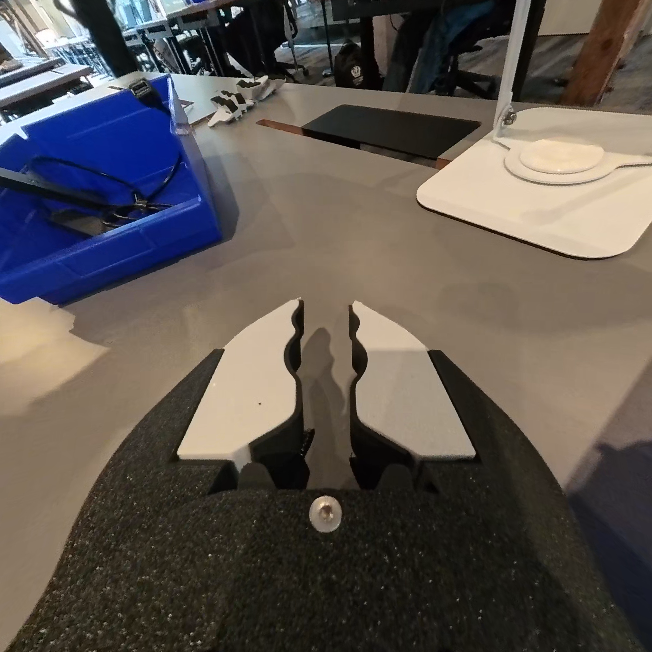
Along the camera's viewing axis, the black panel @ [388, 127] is 38.1 centimeters out.
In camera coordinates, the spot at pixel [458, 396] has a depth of 7.6 centimeters.
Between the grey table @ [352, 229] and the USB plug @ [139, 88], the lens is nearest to the grey table.
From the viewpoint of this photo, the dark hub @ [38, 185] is 27.8 centimeters away.
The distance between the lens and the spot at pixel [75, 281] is 26.3 centimeters.
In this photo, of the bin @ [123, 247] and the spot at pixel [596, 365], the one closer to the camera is the spot at pixel [596, 365].
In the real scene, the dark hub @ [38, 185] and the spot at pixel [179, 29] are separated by 406.6 centimeters, point to point.
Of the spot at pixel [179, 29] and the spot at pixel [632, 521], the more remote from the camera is the spot at pixel [179, 29].
